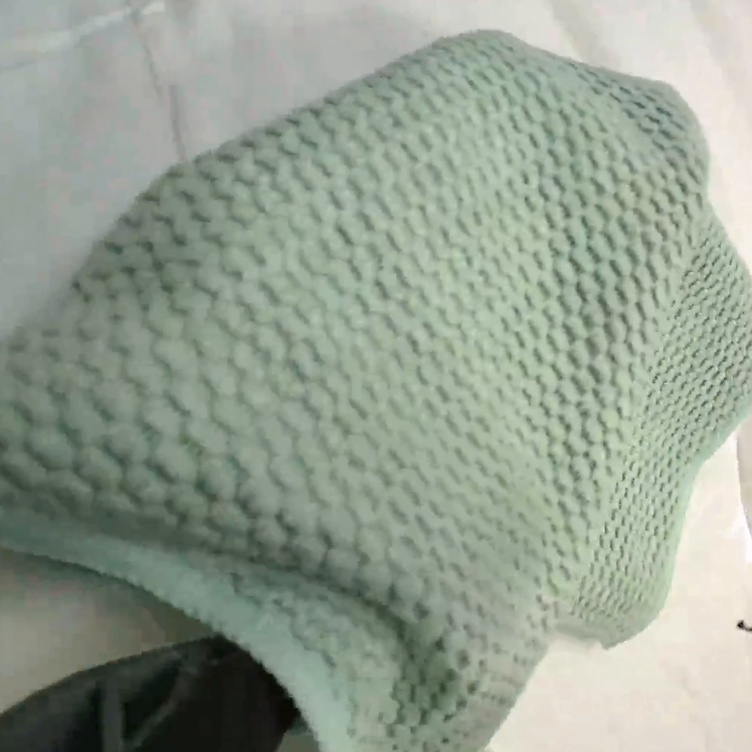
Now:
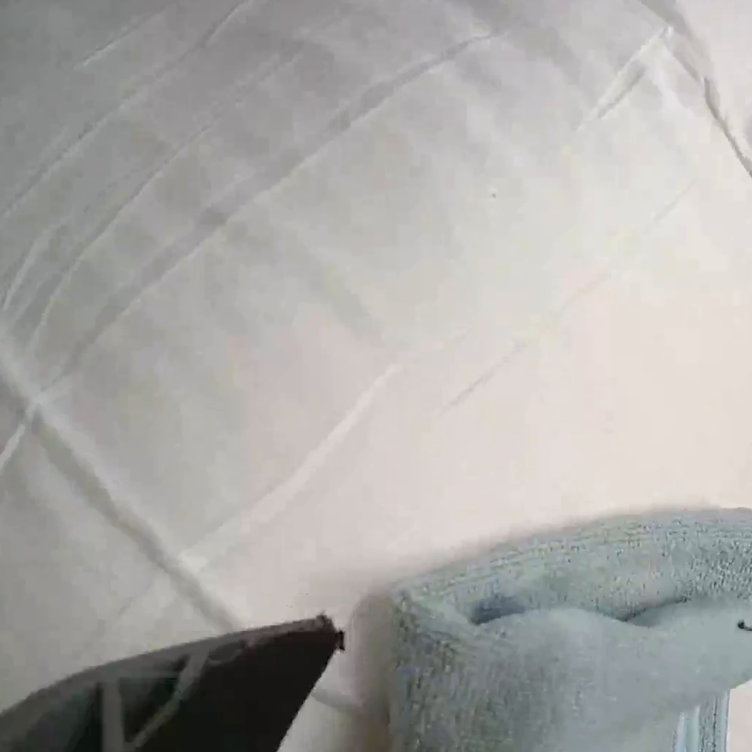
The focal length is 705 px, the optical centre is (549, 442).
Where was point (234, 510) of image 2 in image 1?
out of view
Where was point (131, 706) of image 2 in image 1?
on the gripper
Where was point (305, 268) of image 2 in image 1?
out of view
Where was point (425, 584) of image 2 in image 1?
out of view
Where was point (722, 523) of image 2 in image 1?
out of view
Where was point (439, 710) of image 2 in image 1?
out of view
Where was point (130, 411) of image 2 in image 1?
out of view
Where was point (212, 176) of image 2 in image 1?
out of view
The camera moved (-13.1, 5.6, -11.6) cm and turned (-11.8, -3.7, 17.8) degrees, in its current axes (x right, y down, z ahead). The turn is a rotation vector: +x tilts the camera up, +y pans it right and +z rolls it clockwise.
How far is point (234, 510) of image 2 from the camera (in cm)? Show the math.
Match in image 1: out of view, so can't triangulate
Depth ≈ 15.8 cm
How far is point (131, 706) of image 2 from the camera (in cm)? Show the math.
Match in image 1: it moves with the camera, so can't triangulate
Depth ≈ 7.7 cm
